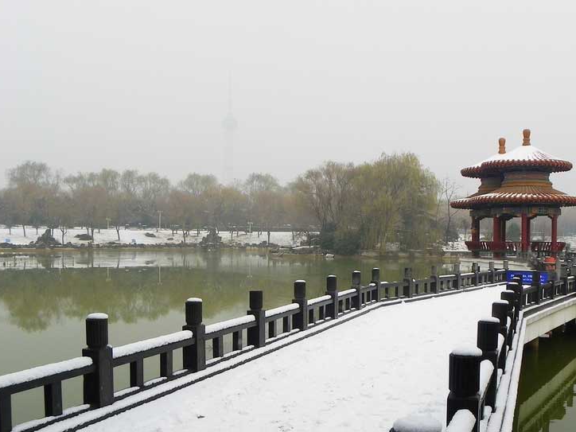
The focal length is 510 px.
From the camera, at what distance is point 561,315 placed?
13178mm

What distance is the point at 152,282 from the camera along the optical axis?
97.1 ft

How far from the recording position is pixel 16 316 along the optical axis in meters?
19.2

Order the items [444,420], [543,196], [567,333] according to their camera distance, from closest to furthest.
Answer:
1. [444,420]
2. [567,333]
3. [543,196]

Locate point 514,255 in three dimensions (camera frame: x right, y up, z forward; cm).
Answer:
(1061, -187, 2295)

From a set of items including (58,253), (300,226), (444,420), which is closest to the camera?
(444,420)

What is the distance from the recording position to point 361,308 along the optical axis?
1159cm

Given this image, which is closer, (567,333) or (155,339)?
(155,339)

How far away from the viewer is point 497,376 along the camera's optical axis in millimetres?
5549

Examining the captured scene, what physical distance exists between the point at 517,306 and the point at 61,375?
7206mm

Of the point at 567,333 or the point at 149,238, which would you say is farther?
the point at 149,238

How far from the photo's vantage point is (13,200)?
247 feet

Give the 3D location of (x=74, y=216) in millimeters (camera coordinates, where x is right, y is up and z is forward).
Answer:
(-28556, -4, 71414)

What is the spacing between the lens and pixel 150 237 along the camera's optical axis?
80556 mm

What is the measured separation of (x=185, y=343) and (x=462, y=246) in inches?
2156

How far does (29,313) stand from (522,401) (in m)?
17.3

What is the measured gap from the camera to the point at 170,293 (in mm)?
24732

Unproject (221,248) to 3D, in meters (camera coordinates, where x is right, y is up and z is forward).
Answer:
(-8.76, -4.37, 69.12)

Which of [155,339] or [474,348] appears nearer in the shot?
[474,348]

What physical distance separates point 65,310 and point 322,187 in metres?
36.4

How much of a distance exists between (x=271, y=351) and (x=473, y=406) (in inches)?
188

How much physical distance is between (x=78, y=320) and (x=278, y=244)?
170 ft

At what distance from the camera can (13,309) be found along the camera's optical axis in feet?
67.4
